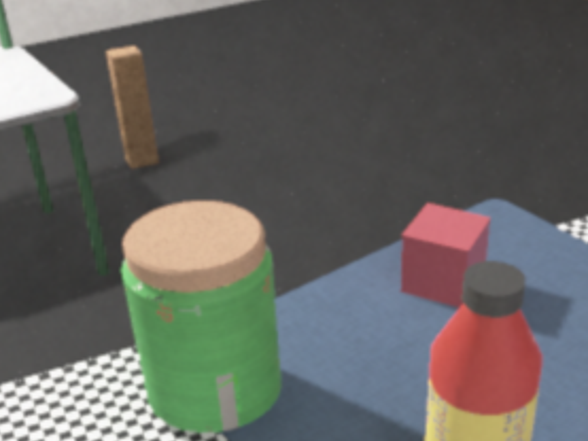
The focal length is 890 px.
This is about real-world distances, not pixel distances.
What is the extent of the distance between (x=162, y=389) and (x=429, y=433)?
0.572ft

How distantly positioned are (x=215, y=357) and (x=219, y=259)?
0.061 meters

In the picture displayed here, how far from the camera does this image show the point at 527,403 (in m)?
0.434

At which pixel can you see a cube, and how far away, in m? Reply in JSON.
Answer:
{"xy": [442, 253], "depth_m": 0.651}

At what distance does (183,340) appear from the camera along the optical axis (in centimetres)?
52.0

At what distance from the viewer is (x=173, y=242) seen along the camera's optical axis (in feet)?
1.727

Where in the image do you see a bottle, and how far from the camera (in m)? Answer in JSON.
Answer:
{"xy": [480, 406], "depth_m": 0.427}

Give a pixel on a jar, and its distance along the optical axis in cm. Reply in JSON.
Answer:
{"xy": [204, 314], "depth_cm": 51.0}

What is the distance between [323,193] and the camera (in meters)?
2.613

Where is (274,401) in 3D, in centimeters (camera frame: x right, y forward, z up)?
(-1.3, 57.7, -11.9)

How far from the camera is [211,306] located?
508mm

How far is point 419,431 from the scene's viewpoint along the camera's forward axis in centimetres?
55.4

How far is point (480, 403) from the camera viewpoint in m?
0.426

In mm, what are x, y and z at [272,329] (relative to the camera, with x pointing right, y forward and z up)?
(-13, 554, -68)

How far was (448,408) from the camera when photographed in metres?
0.439
